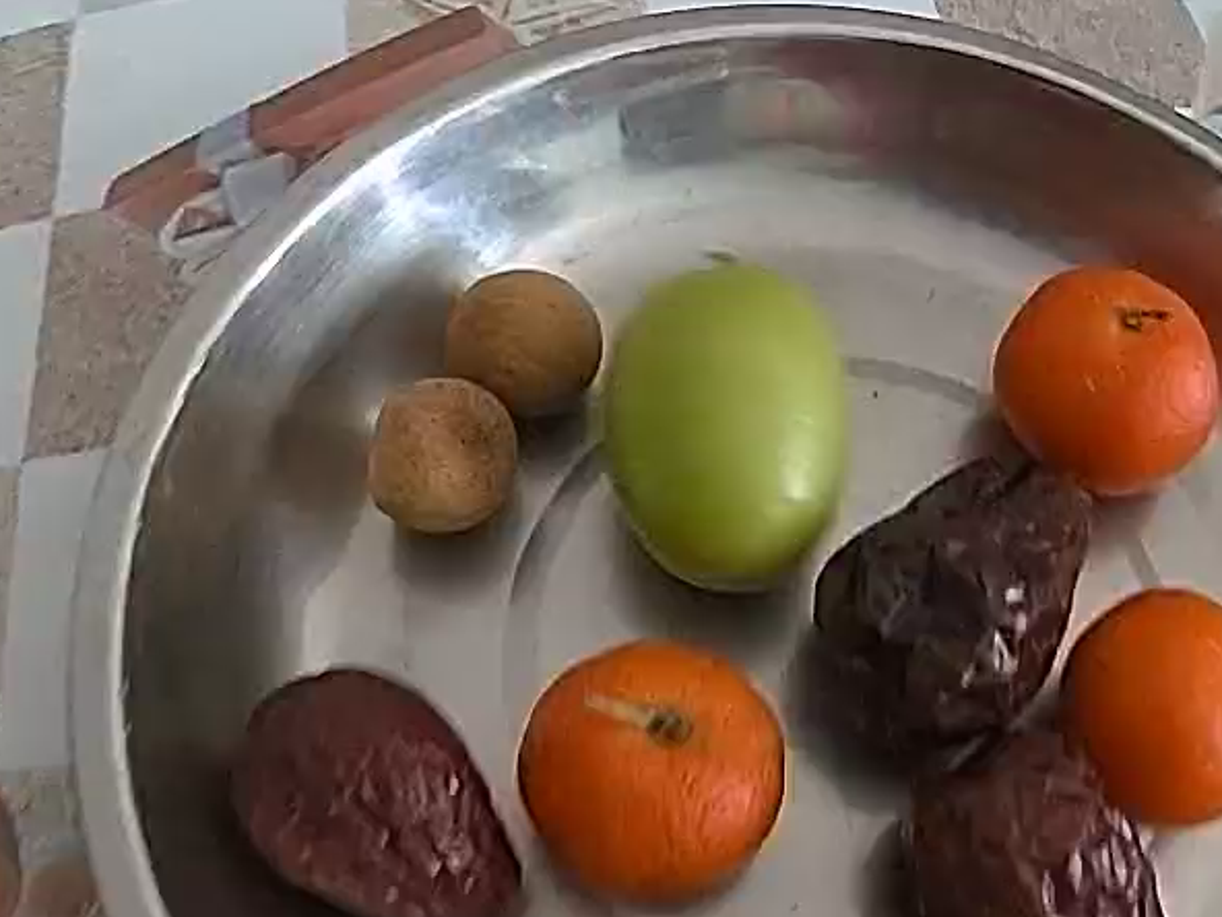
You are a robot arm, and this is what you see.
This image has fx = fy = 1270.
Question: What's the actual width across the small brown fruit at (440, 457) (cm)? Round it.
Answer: 2 cm

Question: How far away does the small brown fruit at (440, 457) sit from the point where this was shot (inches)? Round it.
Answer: 8 in

